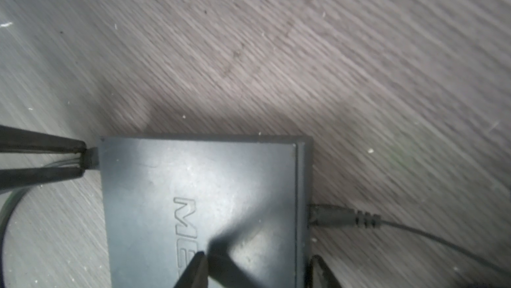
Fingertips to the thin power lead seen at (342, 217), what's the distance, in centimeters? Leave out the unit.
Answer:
3.9
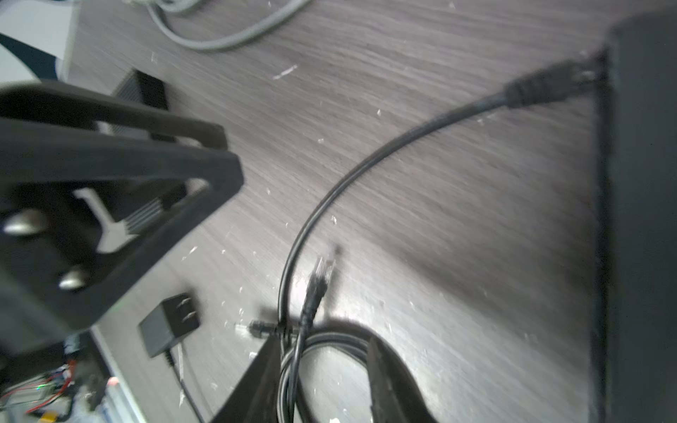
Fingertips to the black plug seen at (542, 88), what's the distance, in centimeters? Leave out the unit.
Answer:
13.8
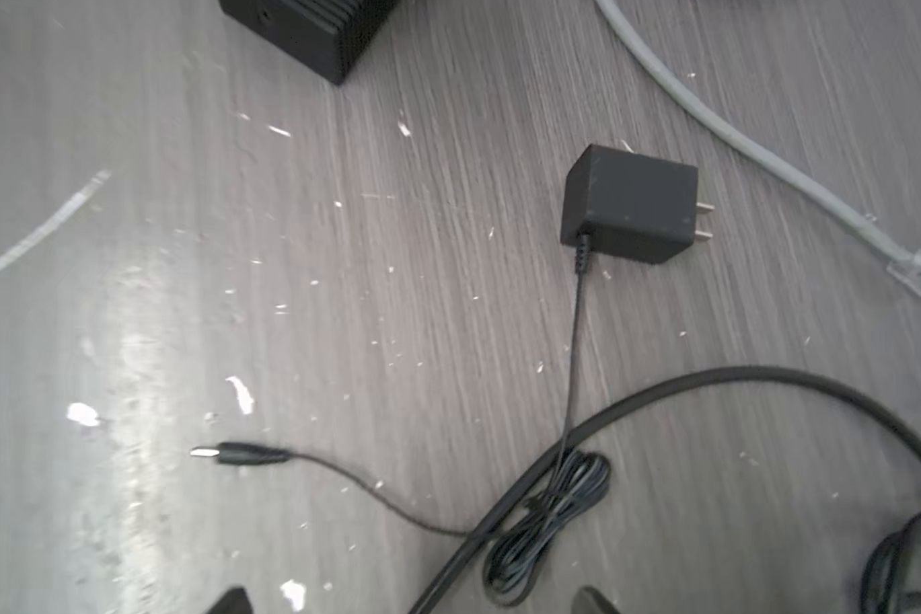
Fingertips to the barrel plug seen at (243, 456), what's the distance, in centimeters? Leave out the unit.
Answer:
10.7
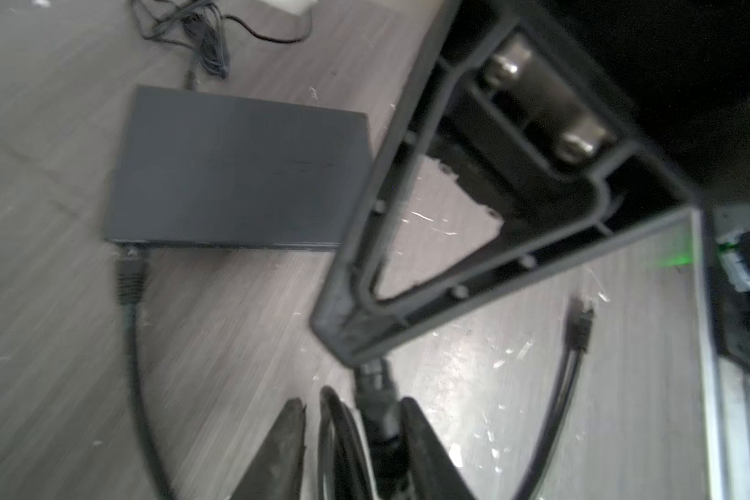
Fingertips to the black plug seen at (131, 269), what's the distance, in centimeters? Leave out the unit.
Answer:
14.6
